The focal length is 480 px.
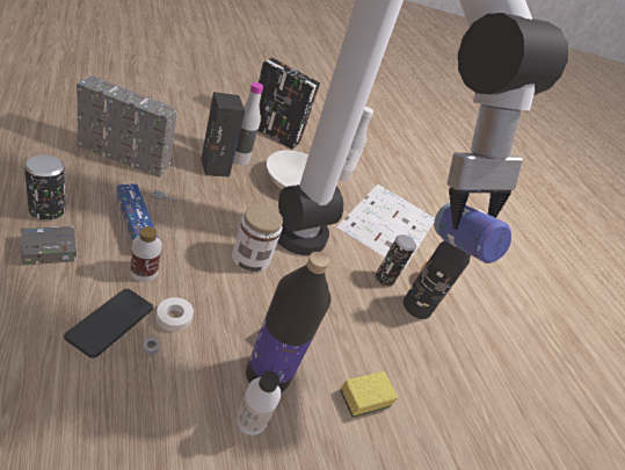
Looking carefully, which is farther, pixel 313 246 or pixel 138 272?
pixel 313 246

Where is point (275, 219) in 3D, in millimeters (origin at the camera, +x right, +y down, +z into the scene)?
(-78, -32, 1014)

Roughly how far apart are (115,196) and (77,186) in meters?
0.084

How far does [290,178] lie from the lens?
4.487 ft

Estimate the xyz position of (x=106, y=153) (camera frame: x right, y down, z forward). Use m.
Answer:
(-0.505, -0.199, 1.194)

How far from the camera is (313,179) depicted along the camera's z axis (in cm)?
104.9

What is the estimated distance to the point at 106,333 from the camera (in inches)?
33.47

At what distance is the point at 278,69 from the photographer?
1370mm

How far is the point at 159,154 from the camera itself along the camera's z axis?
116.3cm

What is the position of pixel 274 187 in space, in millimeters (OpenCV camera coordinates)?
(-105, -131, 1319)

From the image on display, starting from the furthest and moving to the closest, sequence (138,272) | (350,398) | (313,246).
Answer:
1. (313,246)
2. (138,272)
3. (350,398)

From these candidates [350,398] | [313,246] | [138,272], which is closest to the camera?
[350,398]

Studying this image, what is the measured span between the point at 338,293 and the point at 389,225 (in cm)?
33.8

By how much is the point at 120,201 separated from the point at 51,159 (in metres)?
0.167

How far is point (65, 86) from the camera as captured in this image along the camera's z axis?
1368 millimetres

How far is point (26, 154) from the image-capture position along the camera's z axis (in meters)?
1.124

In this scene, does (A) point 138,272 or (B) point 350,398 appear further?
(A) point 138,272

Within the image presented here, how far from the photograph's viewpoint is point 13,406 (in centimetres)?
73.1

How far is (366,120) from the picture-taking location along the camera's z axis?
1325 millimetres

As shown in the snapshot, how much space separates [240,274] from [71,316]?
1.091ft

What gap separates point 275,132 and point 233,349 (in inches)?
30.80

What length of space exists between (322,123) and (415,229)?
530 mm
